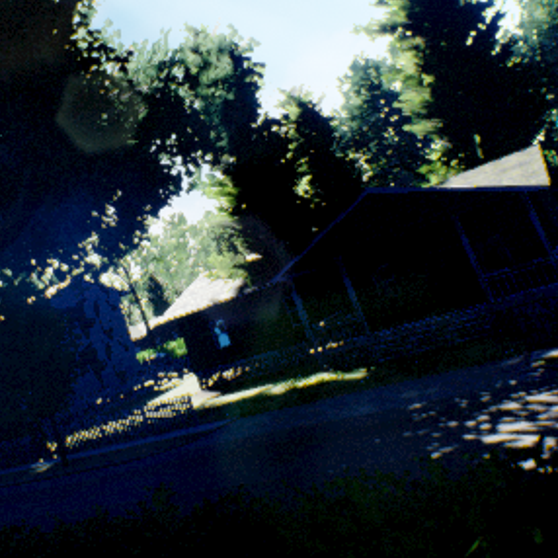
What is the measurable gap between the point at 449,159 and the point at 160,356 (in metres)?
50.1

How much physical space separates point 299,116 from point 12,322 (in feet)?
91.6

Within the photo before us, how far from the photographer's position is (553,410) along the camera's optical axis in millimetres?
14035

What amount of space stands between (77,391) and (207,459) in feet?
101

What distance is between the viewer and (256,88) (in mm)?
37980

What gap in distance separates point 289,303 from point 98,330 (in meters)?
21.4

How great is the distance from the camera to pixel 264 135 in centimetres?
3584

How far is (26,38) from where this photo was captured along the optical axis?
2453cm

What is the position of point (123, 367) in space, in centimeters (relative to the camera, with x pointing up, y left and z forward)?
(-729, 1292, 5178)

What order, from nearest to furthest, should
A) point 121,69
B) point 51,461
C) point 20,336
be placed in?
point 20,336 < point 121,69 < point 51,461

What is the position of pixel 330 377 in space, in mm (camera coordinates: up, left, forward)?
(-3837, -1866, 27078)

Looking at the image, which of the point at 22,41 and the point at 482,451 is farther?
the point at 22,41

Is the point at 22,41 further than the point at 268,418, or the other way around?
the point at 22,41

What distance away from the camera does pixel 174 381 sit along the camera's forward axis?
50843mm

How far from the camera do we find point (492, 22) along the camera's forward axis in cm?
4033

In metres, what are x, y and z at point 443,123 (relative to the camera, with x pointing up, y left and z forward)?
(10.01, -10.24, 41.42)

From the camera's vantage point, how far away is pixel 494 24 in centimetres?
4082

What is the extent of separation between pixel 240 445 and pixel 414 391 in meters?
5.20

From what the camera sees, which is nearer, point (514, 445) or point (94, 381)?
point (514, 445)

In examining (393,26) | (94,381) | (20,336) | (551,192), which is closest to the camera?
(20,336)

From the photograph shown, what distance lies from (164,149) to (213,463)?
66.3 feet

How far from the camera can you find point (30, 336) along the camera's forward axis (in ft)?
78.8

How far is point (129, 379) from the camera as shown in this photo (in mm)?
46122
